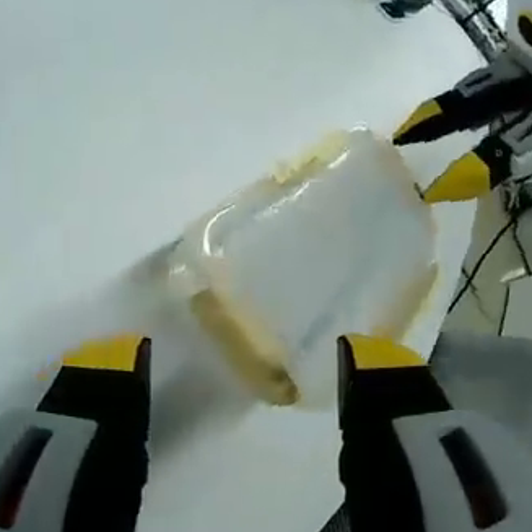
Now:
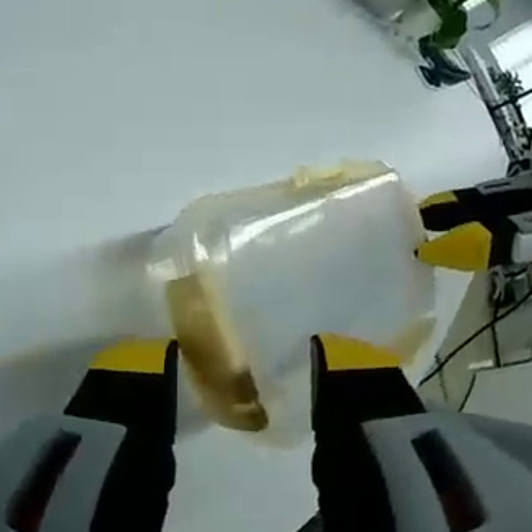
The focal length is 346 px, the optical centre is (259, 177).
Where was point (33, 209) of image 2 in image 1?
[55, 263]
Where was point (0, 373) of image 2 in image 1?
hidden
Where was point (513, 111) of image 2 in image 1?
[484, 18]
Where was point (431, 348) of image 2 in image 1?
[447, 282]
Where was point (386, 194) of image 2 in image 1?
[368, 155]
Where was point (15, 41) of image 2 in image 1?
out of view
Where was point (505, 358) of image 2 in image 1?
out of view
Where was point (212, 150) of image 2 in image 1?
[197, 155]
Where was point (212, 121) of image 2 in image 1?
[189, 127]
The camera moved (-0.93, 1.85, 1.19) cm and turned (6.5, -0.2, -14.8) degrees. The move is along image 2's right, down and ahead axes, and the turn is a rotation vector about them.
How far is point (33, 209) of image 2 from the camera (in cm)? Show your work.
Match in image 1: (55, 263)
Lens distortion: too large to triangulate
Depth by eye: about 14.0 cm
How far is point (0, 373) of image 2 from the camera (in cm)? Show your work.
Match in image 1: hidden, so can't triangulate
Depth by eye: about 10.0 cm
